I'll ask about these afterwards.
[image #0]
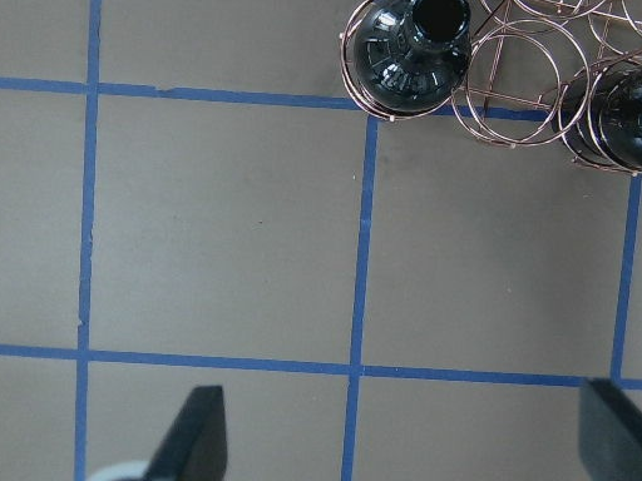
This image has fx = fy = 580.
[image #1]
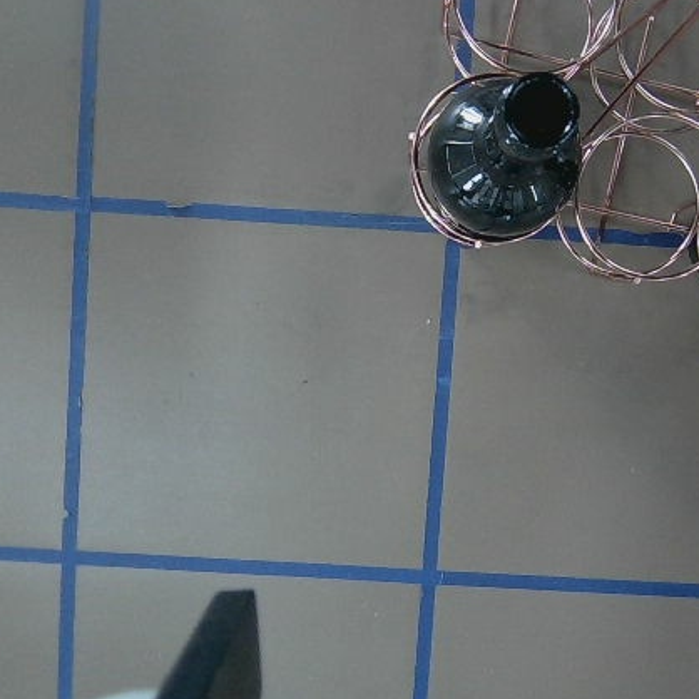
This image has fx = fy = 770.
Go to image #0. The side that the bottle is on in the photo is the right.
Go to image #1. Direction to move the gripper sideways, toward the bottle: right.
